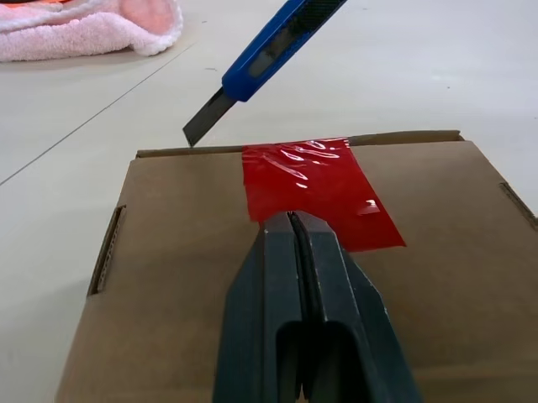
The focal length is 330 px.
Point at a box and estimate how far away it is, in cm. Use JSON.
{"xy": [458, 290], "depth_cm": 9.2}
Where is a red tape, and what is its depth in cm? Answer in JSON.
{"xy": [316, 178], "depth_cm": 12.6}
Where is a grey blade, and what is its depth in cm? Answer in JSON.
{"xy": [221, 102], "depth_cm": 14.0}
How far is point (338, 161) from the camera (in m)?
0.132
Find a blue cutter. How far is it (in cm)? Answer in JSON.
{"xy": [299, 17], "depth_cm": 10.7}
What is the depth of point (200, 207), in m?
0.115
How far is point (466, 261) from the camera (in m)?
0.099
